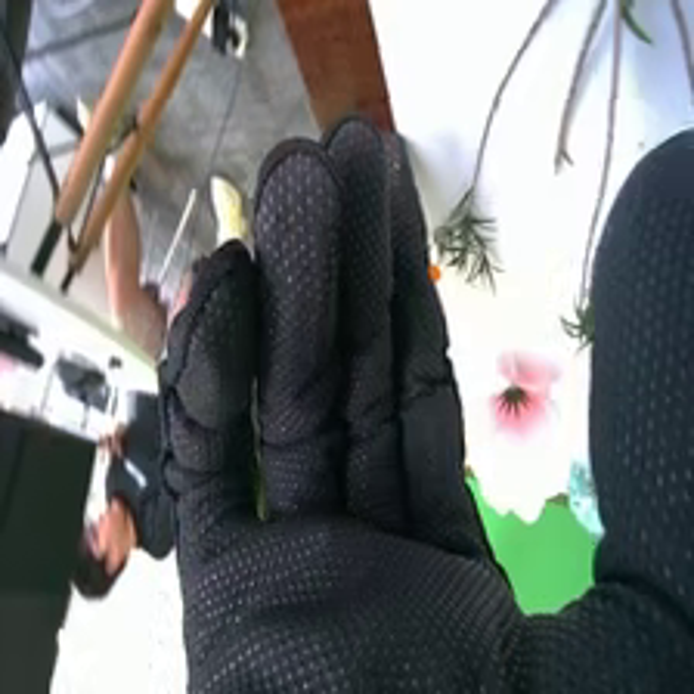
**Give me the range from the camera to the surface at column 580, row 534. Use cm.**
The depth of the surface at column 580, row 534 is 109.0 cm.

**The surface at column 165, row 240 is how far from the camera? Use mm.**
The camera sees the surface at column 165, row 240 at a depth of 2114 mm.

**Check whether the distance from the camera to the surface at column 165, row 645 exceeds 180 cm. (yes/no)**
Yes.

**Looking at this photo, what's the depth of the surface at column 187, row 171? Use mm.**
From where the picture was taken, the surface at column 187, row 171 is about 1701 mm away.

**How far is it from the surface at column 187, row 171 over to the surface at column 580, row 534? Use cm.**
The distance separating the surface at column 187, row 171 and the surface at column 580, row 534 is roughly 182.8 cm.

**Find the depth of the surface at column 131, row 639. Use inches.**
From where the picture was taken, the surface at column 131, row 639 is about 107.9 in away.

